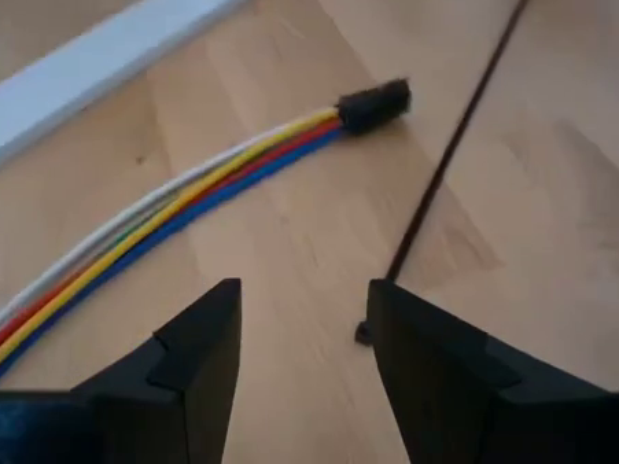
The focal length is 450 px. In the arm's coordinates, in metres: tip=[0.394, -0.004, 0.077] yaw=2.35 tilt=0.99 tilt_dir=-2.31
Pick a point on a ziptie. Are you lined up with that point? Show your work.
Ziptie: pixel (453, 148)
Spot straight below the gripper: (314, 388)
Gap right in the image ≈ 0.080 m
Gap up in the image ≈ 0.118 m
Image right, in the arm's axes = (cos(yaw), sin(yaw)) = (cos(2.35), sin(2.35)) = (-0.703, 0.711)
Image up, in the arm's axes = (-sin(yaw), cos(yaw)) = (-0.711, -0.703)
Move = gap right × image right + gap up × image up = 0.080 × (-0.703, 0.711) + 0.118 × (-0.711, -0.703) = (-0.140, -0.026) m
New position = tip + move = (0.394, -0.004) + (-0.140, -0.026) = (0.254, -0.030) m
Length of the move = √((-0.140)² + (-0.026)²) = 0.142 m
Lined up (within 0.02 m)? 0.142 ≥ 0.02, so no
